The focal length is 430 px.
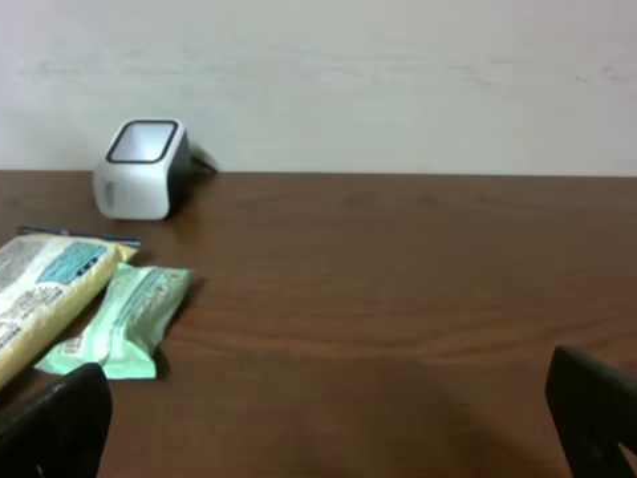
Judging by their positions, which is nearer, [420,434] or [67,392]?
[67,392]

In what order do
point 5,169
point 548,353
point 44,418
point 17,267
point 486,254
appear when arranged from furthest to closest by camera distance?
point 5,169 → point 486,254 → point 17,267 → point 548,353 → point 44,418

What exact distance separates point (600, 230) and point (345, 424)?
1.180 feet

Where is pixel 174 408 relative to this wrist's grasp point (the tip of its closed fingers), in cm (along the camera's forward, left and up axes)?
(18.0, 9.2, -7.4)

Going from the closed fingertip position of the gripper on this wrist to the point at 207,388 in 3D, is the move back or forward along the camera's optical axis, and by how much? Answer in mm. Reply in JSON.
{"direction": "forward", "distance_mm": 193}

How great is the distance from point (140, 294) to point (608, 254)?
0.423 m

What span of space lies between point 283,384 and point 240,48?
410 mm

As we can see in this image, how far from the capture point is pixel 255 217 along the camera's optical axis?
19.48 inches

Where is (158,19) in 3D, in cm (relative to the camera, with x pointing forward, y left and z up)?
(51.3, 19.2, 26.4)

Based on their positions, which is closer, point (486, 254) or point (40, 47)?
point (486, 254)

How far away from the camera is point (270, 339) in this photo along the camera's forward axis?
1.069 ft

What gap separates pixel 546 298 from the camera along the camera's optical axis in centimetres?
35.9

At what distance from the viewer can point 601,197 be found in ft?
1.701

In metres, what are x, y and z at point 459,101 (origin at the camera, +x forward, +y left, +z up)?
(0.534, -0.176, 0.171)

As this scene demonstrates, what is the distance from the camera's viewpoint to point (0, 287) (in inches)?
13.32

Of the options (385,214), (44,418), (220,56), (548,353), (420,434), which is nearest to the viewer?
(44,418)

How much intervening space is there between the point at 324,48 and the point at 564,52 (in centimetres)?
28.1

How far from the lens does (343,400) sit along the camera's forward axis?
278 mm

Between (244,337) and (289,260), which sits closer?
(244,337)

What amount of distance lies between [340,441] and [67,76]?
56.3 cm

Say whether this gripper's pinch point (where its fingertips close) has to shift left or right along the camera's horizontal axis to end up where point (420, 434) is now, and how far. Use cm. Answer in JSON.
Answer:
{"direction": "right", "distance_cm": 6.1}

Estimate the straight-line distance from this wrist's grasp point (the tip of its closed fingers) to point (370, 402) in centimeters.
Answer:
19.6

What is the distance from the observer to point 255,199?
53.3cm

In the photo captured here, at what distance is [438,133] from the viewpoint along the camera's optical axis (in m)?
0.556

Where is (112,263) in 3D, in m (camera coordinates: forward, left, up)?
(0.370, 0.178, -0.021)

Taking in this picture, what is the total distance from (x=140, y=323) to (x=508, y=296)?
29.2 cm

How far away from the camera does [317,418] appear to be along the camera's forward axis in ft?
0.871
